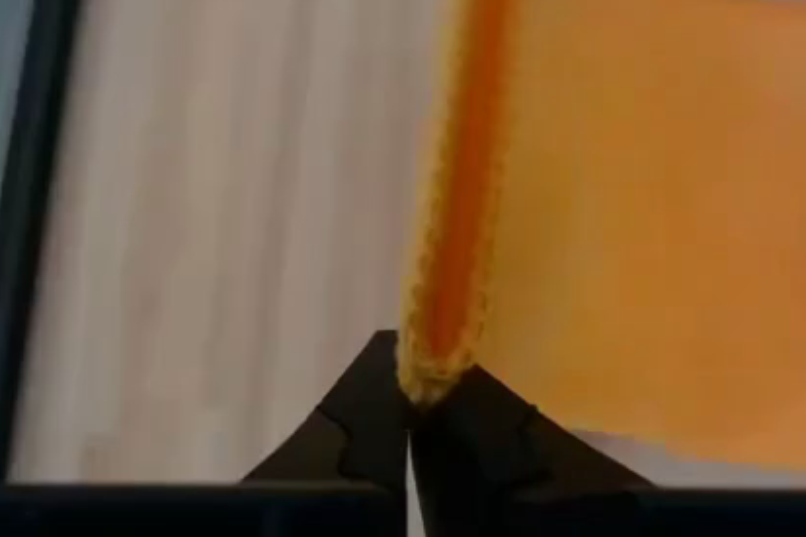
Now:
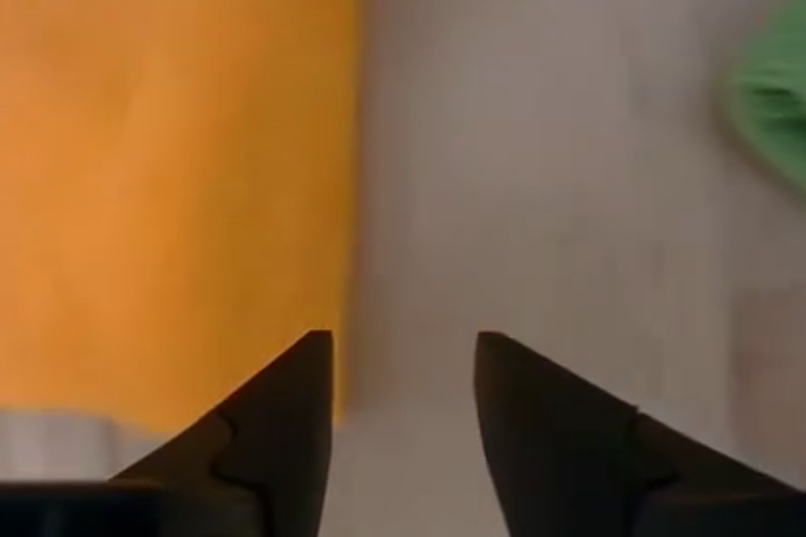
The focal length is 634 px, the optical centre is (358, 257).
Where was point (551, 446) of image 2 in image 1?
on the gripper
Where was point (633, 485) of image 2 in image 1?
on the gripper
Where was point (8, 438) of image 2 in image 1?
hidden
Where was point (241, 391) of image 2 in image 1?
on the gripper
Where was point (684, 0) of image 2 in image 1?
out of view
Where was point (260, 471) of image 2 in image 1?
on the gripper
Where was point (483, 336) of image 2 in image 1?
on the gripper
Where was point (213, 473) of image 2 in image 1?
on the gripper
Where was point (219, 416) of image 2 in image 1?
on the gripper
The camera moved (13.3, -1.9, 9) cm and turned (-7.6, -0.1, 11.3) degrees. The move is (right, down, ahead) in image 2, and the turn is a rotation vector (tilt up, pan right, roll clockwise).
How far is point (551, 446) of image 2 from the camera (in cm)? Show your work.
Same point in image 1: it moves with the camera, so can't triangulate
Depth ≈ 7.5 cm
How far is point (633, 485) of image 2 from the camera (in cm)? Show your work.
Same point in image 1: it moves with the camera, so can't triangulate
Depth ≈ 5.9 cm
